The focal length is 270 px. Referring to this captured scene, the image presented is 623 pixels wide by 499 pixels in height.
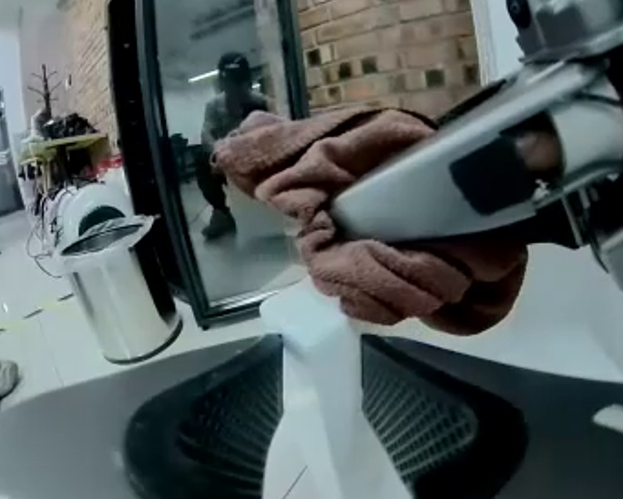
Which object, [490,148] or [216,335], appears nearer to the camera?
[490,148]

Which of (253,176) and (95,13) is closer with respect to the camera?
(253,176)

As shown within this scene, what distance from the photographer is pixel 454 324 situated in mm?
130

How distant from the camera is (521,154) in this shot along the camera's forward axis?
0.191 feet

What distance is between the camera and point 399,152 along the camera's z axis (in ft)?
0.33

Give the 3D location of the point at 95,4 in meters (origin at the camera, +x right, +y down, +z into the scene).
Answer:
(-1.583, -1.656, 1.173)

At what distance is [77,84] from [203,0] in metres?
2.39

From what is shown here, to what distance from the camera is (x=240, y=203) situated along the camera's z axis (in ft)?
2.19

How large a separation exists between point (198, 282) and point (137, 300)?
0.16 meters

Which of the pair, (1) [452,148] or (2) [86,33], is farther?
(2) [86,33]

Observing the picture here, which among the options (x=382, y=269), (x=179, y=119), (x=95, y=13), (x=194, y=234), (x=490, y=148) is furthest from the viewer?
(x=95, y=13)

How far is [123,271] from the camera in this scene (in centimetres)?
58.5

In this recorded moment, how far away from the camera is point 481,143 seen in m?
0.06

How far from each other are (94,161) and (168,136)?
7.192 feet

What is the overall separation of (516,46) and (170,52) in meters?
0.65

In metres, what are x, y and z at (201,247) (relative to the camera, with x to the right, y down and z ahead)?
(-0.273, 0.000, 0.667)

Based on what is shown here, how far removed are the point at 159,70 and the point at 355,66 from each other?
0.50 metres

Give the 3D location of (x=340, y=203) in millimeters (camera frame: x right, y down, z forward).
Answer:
(11, -18, 106)

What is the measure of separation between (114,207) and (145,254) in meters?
0.38

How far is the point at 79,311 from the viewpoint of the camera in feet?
2.80

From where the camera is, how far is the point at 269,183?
0.355ft

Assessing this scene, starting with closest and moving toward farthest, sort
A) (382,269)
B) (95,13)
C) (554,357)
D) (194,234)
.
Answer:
(382,269) → (554,357) → (194,234) → (95,13)

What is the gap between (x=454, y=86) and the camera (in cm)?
53.2
